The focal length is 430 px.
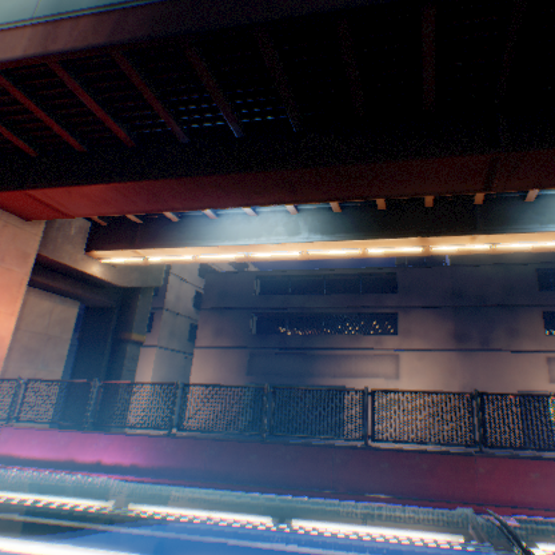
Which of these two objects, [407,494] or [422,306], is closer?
[407,494]

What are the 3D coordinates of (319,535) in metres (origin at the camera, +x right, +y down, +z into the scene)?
(0.59, 3.29, 5.81)

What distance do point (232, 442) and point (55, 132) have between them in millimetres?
10495

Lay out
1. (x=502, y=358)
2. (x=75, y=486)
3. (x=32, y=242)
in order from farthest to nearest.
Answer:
(x=502, y=358), (x=32, y=242), (x=75, y=486)

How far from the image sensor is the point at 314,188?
12.3m

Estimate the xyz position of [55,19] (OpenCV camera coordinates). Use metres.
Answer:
(-5.35, -6.35, 10.65)

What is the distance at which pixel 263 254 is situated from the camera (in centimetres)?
1820

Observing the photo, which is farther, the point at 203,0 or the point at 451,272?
the point at 451,272

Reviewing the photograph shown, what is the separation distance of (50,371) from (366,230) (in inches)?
633

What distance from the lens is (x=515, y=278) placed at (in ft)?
92.6

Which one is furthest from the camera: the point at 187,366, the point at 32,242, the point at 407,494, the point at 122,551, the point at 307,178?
the point at 187,366

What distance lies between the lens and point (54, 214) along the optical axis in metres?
16.0

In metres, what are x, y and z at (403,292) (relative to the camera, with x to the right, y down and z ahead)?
(9.37, 1.04, 30.61)

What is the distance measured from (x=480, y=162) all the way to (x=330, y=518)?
858 cm

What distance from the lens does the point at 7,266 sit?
53.1 ft

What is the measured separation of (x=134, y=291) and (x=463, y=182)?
18.7 m

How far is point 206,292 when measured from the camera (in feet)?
118

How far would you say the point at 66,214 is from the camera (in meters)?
15.9

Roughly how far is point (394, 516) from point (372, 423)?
4.77 m

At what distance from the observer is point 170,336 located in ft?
122

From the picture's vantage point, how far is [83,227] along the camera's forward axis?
19820 mm

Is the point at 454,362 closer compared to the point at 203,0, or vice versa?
the point at 203,0

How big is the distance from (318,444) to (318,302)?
74.9 ft
